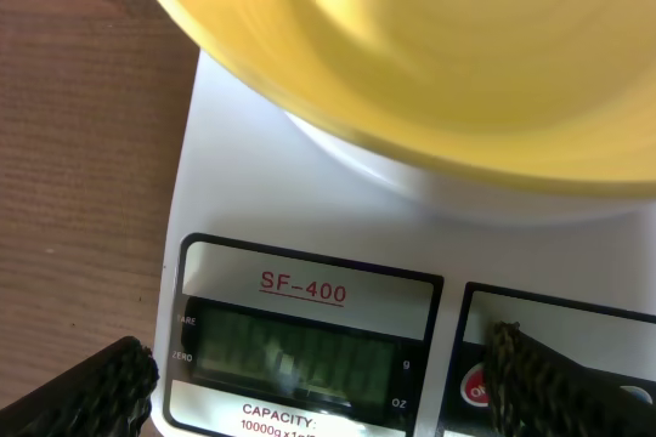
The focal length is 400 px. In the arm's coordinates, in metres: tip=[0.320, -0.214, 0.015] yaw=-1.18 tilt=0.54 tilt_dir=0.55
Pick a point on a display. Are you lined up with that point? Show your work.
Display: at (292, 352)
Spot straight below the gripper: (318, 351)
Error right in the image ≈ -0.007 m
Error up in the image ≈ -0.001 m
Image right, in the arm's axes = (cos(yaw), sin(yaw)) = (cos(-1.18), sin(-1.18)) = (0.381, -0.925)
Image up, in the arm's axes = (-sin(yaw), cos(yaw)) = (0.925, 0.381)
Move = error right * image right + error up * image up = -0.007 * (0.381, -0.925) + (-0.001) * (0.925, 0.381) = (-0.004, 0.006) m
New position = tip + move = (0.320, -0.214) + (-0.004, 0.006) = (0.316, -0.208) m
Distance to move = sqrt((-0.004)^2 + 0.006^2) = 0.007 m
Lined up (within 0.02 m)? 0.007 < 0.02, so yes
